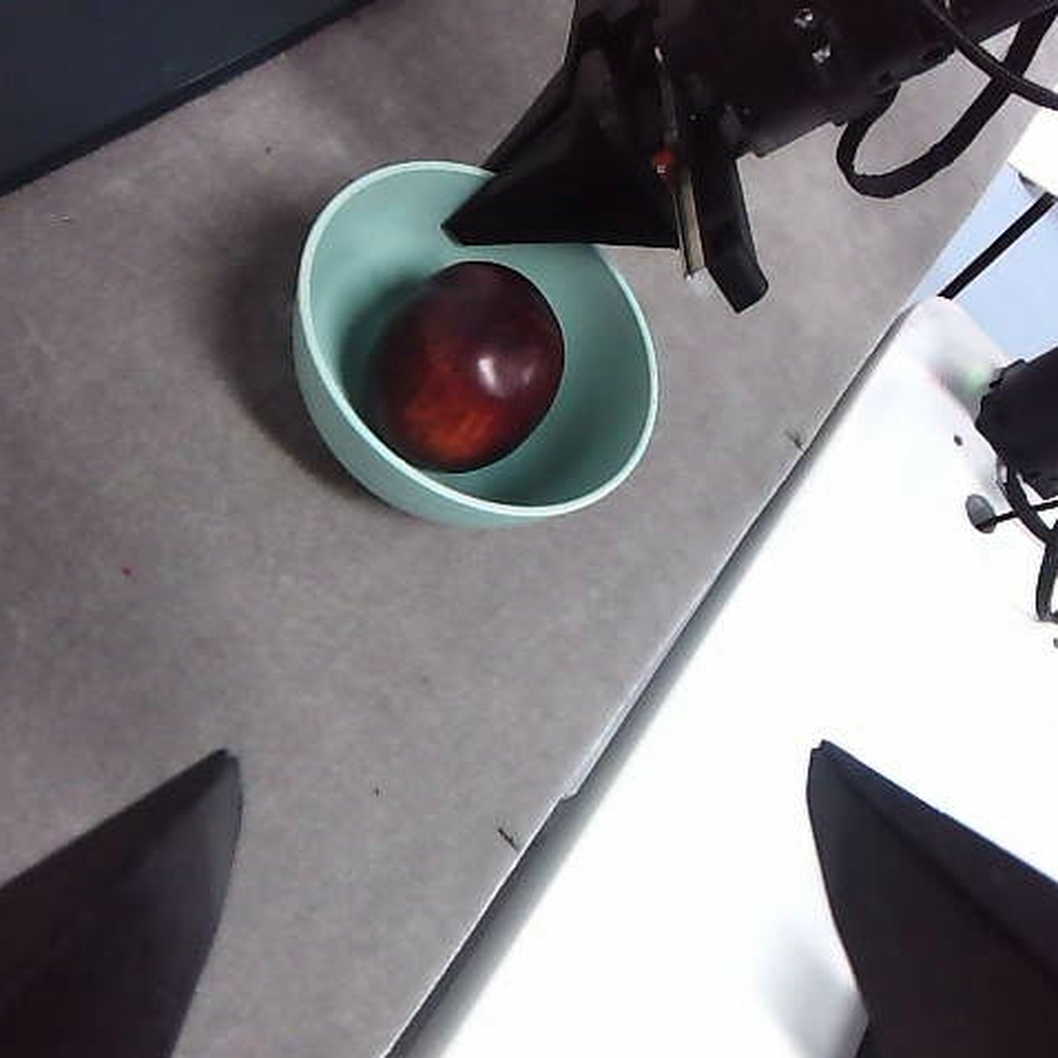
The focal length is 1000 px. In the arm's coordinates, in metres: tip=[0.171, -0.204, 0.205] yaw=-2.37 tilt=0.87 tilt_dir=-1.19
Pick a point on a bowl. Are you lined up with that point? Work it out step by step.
Bowl: at (375, 242)
Where the gripper would land, going straight down: (253, 899)
Offset right in the picture: about 0.009 m
Offset up in the picture: about 0.197 m
Picture right, in the arm's axes = (cos(yaw), sin(yaw)) = (cos(-2.37), sin(-2.37)) = (-0.717, -0.697)
Picture up, in the arm's axes = (-sin(yaw), cos(yaw)) = (0.697, -0.717)
Move = offset right * picture right + offset up * picture up = 0.009 * (-0.717, -0.697) + 0.197 * (0.697, -0.717) = (0.131, -0.148) m
Target = tip + move = (0.171, -0.204) + (0.131, -0.148) = (0.302, -0.352) m
Length of the move = sqrt(0.131^2 + (-0.148)^2) = 0.198 m
Lined up (within 0.02 m)? 0.198 >= 0.02, so no
